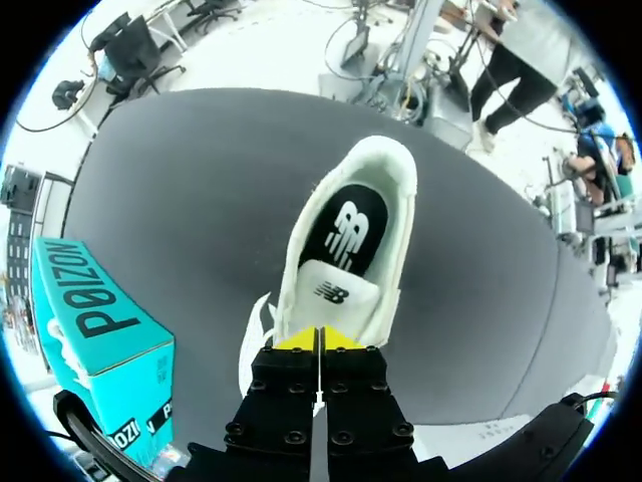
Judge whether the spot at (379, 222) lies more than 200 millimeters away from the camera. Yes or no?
No.
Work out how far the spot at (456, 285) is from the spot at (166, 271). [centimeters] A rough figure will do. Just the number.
38
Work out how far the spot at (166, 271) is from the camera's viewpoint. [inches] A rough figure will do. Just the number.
9
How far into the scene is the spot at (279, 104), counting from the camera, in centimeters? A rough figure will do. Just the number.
25
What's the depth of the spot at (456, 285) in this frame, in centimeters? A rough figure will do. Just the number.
22
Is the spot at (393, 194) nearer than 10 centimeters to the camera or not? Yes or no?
No.
